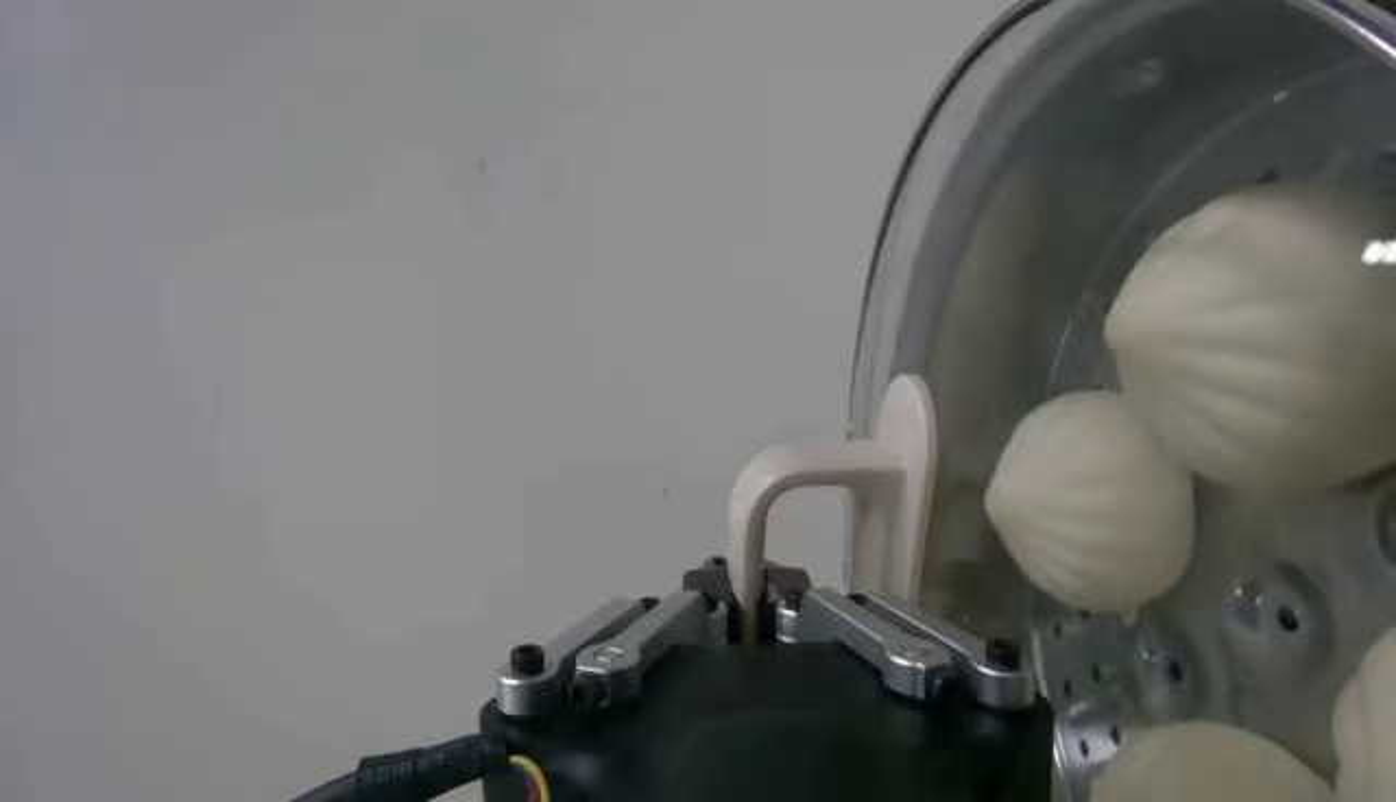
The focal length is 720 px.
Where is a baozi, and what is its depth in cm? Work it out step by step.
Position in the image: (1085, 500)
Endpoints: (1019, 425), (1165, 590)
Size in pixels = sqrt((1165 - 1019)^2 + (590 - 425)^2) = 220 px
Real size: about 7.3 cm
Depth = focal length * real size / size in pixels = 720 * 7.3 / 220 = 23.9 cm
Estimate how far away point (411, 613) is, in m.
0.55
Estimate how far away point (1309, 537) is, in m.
0.20
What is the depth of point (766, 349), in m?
0.52
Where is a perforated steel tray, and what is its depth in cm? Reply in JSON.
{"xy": [1255, 635], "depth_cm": 22.1}
